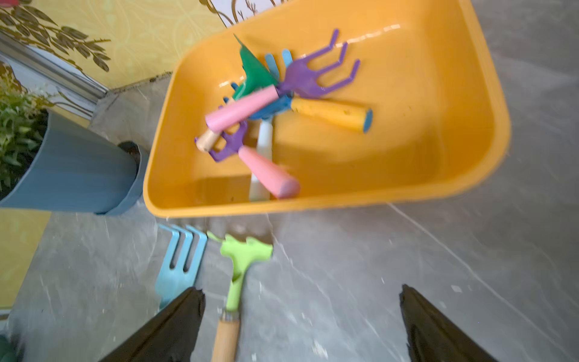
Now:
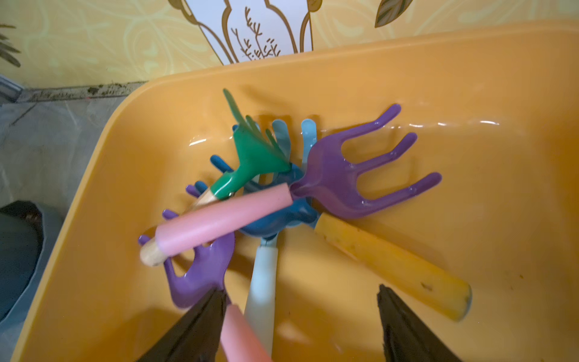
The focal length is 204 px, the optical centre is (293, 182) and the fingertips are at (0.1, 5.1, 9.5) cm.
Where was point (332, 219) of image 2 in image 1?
[301, 99]
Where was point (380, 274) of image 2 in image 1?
[325, 118]
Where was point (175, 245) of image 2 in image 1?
[218, 124]
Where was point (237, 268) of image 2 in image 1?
[249, 144]
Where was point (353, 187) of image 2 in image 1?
[315, 83]
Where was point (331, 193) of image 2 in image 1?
[300, 86]
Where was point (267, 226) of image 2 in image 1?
[265, 111]
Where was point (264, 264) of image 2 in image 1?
[265, 131]
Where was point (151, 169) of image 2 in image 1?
[197, 100]
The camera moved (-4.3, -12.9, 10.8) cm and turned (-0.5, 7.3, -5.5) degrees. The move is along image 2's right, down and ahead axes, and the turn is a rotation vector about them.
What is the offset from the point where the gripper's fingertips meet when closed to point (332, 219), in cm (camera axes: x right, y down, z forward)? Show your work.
In image 1: (301, 99)
Lens distortion: small, but non-square pixels can throw off triangulation
Depth ≈ 15.4 cm
Right of the camera ≈ 3.0 cm
Down from the camera ≈ 2.6 cm
Offset = (right, down, depth) − fingertips = (3.0, 2.6, 15.4) − (0.1, 5.1, 9.5) = (2.9, -2.5, 5.9) cm
Would closing now pinch that exact spot? no
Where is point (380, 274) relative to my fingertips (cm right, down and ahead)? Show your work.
In image 1: (325, 118)
Lens distortion: small, but non-square pixels can throw off triangulation
Depth ≈ 13.7 cm
Right of the camera ≈ 5.9 cm
Down from the camera ≈ 5.8 cm
Offset = (right, down, depth) − fingertips = (5.9, 5.8, 13.7) − (0.1, 5.1, 9.5) = (5.8, 0.7, 4.2) cm
Would closing now pinch that exact spot? no
